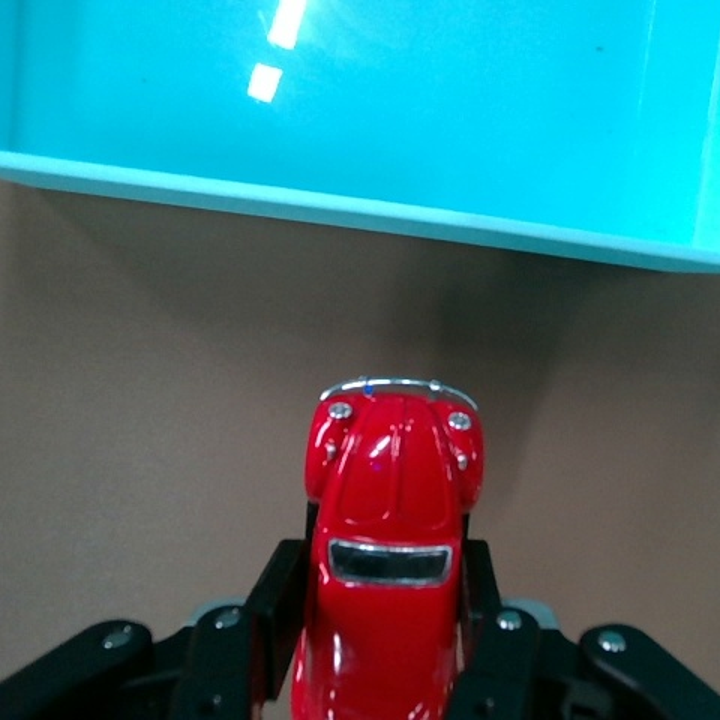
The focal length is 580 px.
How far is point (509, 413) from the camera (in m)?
0.28
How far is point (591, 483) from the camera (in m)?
0.29
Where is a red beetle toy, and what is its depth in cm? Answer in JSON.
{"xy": [395, 450], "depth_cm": 14.8}
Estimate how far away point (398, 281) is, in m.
0.26
